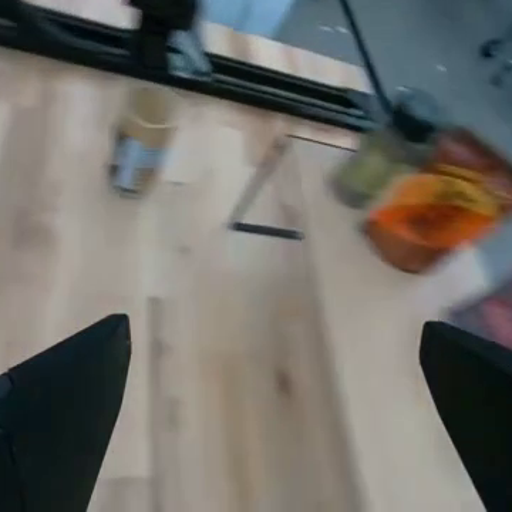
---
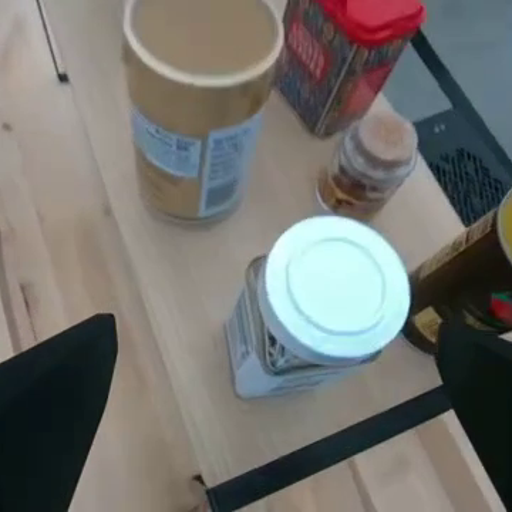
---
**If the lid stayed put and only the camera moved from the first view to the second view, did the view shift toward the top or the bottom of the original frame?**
the top

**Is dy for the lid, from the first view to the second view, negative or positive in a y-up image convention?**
negative

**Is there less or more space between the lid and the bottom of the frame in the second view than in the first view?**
less

